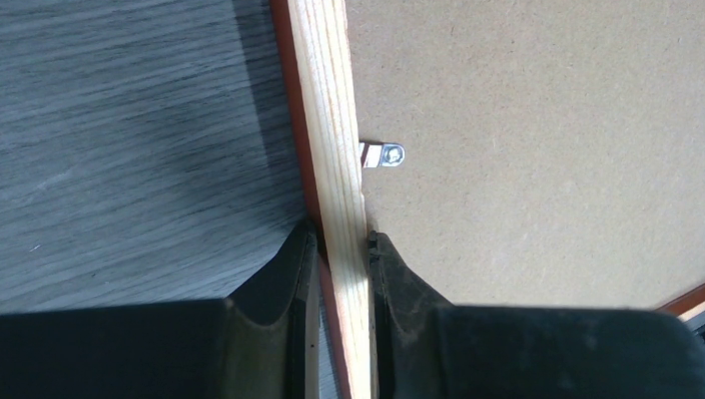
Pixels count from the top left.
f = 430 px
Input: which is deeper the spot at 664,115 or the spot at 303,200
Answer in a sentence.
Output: The spot at 664,115, it's more distant.
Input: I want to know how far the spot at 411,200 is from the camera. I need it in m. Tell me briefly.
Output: 0.157 m or so.
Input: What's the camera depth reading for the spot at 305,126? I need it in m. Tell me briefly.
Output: Depth: 0.121 m.
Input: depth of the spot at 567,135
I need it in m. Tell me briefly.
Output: About 0.174 m.
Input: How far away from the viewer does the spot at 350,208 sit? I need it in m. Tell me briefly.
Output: 0.137 m from the camera.
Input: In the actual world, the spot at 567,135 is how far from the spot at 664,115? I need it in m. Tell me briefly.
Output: About 0.062 m, straight-line.
